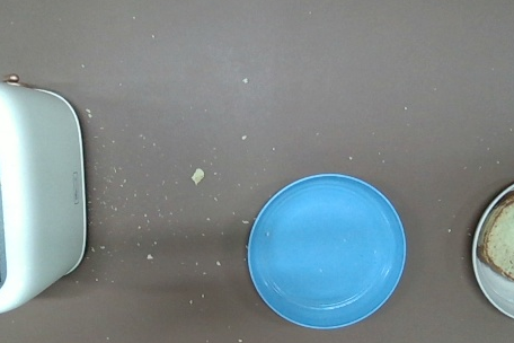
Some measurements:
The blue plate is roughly 197 mm across.
